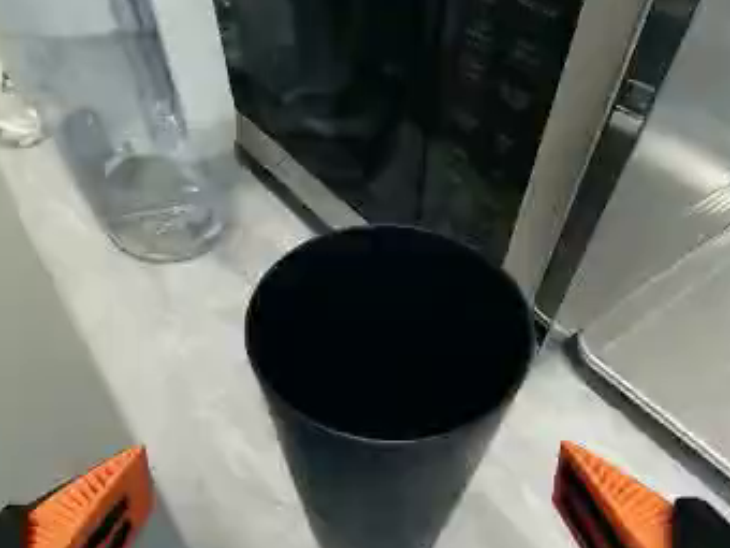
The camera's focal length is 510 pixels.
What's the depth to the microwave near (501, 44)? 211 millimeters
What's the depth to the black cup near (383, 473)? 142 millimeters
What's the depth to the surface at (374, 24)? 268 millimeters
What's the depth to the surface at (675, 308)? 367 millimeters
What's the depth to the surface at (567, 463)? 165 millimeters
